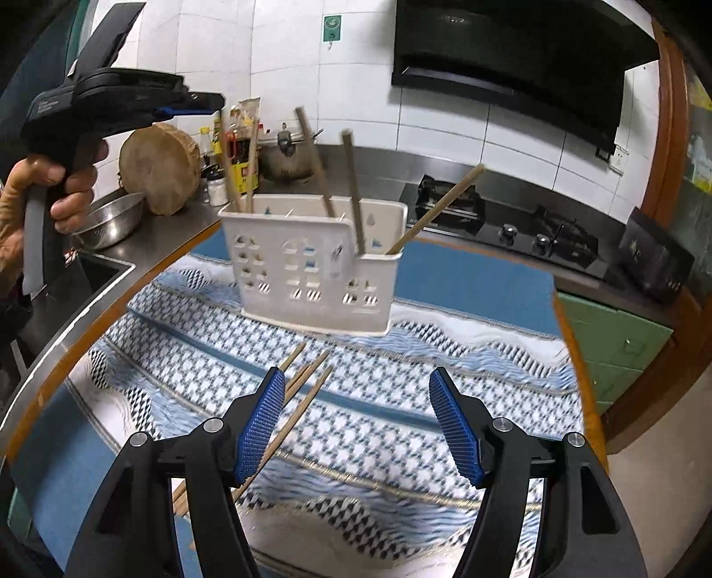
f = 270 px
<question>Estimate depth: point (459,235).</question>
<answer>about 24.5 inches</answer>
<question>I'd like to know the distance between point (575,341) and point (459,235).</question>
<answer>about 15.0 inches</answer>
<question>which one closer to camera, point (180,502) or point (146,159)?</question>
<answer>point (180,502)</answer>
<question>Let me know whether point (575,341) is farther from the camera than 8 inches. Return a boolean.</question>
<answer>true</answer>
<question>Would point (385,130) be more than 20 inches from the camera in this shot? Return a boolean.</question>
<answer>true</answer>
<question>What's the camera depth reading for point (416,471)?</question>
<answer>about 8.0 inches</answer>
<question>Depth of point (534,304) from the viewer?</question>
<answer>about 14.7 inches</answer>
